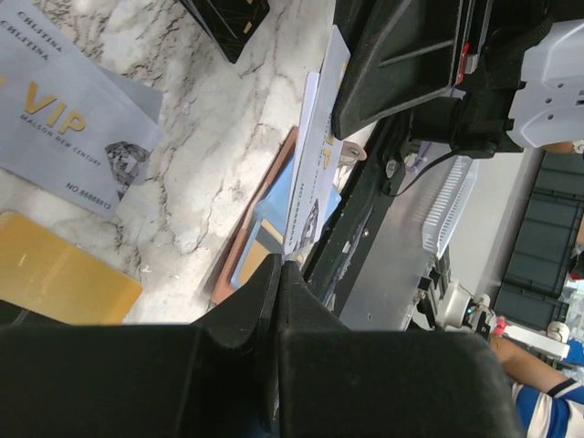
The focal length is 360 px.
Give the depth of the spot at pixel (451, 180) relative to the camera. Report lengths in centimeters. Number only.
78.8

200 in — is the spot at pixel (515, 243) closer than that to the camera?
yes

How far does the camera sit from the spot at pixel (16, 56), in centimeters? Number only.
14.2

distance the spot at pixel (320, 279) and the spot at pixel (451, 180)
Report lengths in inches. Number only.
19.9

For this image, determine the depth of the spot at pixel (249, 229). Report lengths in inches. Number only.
11.0

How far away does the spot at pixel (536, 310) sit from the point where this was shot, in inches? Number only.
78.8

